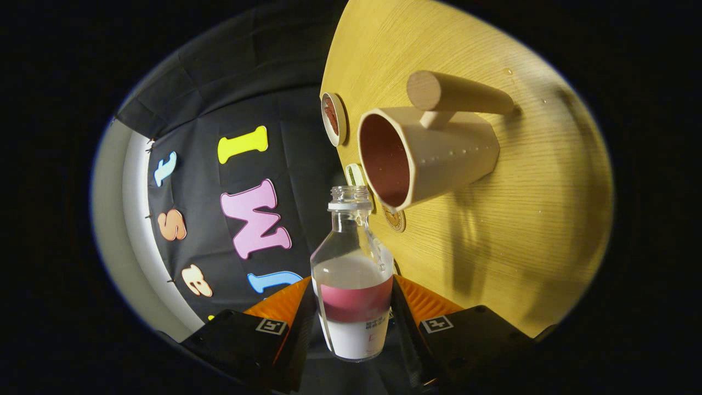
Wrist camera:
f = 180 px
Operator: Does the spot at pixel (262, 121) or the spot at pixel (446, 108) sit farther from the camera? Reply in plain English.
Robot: I'd go with the spot at pixel (262, 121).
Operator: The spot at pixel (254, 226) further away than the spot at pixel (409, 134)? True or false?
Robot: true
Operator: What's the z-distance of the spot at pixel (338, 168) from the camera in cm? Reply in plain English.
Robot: Depth: 79.2 cm.
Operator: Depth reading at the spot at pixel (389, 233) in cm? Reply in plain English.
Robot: Depth: 44.5 cm.
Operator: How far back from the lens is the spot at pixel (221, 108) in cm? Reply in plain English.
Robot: About 69.5 cm from the camera.
